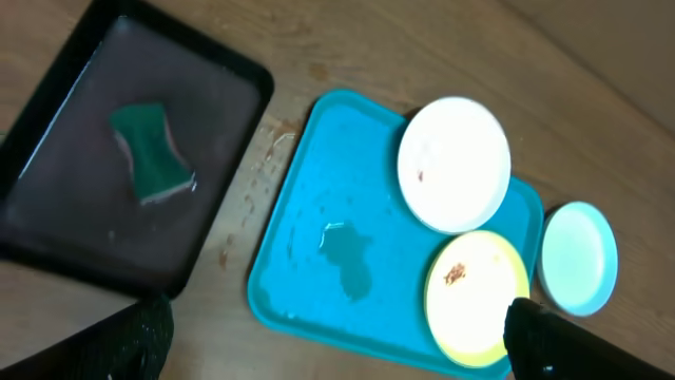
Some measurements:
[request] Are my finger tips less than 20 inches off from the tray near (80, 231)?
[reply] yes
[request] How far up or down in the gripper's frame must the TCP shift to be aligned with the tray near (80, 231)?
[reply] For the arm to point straight at the tray near (80, 231), its up/down shift in the gripper frame is 11.0 centimeters down.
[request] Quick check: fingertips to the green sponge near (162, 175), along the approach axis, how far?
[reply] That'd be 23.9 centimeters.
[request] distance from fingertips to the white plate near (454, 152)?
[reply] I estimate 43.8 centimeters.
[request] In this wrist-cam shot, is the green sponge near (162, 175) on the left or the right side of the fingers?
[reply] It's left for the green sponge near (162, 175).
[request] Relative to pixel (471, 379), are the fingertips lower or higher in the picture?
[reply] The fingertips are higher in the picture.
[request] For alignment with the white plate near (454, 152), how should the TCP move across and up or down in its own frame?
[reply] Aligning the claw with the white plate near (454, 152) in gripper coordinates takes 16.5 centimeters to the right and 9.4 centimeters down.
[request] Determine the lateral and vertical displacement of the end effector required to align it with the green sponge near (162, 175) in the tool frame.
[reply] Move 17.4 centimeters to the left and 6.3 centimeters down.
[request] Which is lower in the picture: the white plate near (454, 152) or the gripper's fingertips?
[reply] In the picture, the gripper's fingertips appear lower than the white plate near (454, 152).
